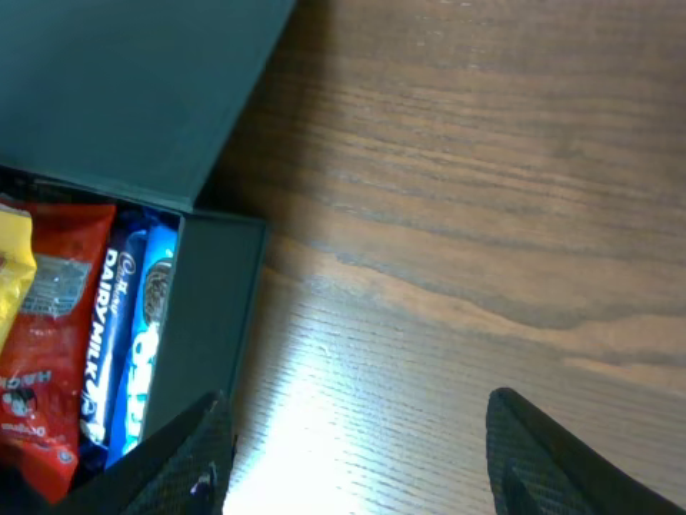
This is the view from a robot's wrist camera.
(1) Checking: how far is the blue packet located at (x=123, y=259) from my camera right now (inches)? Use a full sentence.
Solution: Relative to the camera, the blue packet located at (x=123, y=259) sits at a depth of 9.6 in.
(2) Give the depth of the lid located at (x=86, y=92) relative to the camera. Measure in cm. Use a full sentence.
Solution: From where the picture was taken, the lid located at (x=86, y=92) is about 21.6 cm away.
